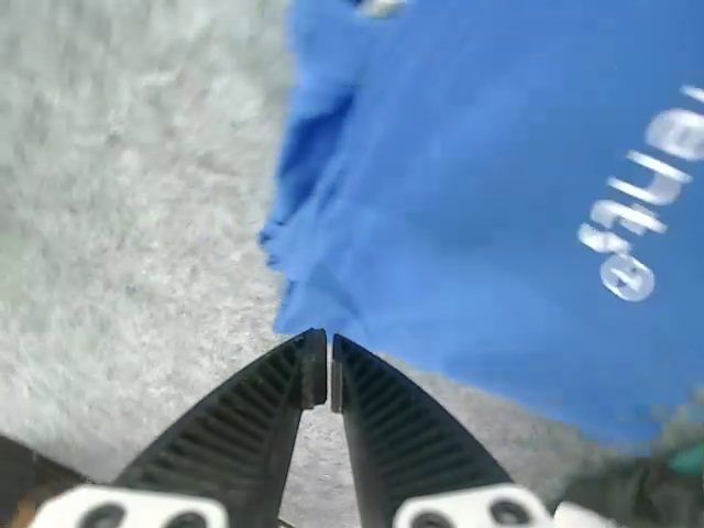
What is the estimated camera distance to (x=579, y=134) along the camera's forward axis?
0.506 feet

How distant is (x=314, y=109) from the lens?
0.154 m

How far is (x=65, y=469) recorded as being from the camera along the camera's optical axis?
0.865ft

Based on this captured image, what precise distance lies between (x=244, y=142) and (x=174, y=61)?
0.100 ft

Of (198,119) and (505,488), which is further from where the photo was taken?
(198,119)

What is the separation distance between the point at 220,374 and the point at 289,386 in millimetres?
123

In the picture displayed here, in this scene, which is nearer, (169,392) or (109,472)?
(169,392)

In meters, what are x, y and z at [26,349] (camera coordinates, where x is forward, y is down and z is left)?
(0.219, 0.037, 0.148)

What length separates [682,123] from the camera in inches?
5.93

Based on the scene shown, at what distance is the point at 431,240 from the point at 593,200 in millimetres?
55

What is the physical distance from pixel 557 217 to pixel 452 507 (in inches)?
4.78

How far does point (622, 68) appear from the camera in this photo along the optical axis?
143 millimetres

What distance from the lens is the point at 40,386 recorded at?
0.231 metres

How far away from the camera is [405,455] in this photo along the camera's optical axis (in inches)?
3.49

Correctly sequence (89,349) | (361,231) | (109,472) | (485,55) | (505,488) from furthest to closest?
(109,472)
(89,349)
(361,231)
(485,55)
(505,488)

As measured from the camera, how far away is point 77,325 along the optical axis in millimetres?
210

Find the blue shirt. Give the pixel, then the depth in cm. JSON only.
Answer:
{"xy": [495, 198], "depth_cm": 16.8}

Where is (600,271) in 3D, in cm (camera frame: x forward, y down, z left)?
(18.0, 0.2, -8.6)
